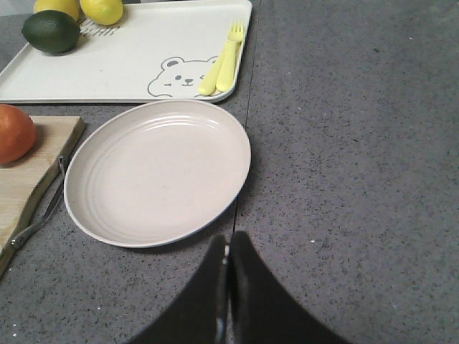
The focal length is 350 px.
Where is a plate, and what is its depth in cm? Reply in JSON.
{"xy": [156, 173], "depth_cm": 39.4}
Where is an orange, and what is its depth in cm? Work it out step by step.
Location: (18, 132)
Edge pixels: (18, 108), (18, 158)
Span in the image = 158 - 108 = 50 px
Physical span ~ 5.8 cm
Distance = focal length * physical span / span in the image = 350 * 5.8 / 50 = 40.6 cm
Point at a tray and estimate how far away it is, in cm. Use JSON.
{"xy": [130, 61], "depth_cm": 54.7}
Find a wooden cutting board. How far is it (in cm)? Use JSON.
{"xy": [26, 178], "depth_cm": 40.0}
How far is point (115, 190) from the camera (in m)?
0.39
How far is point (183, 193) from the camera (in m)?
0.37
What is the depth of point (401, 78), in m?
0.44
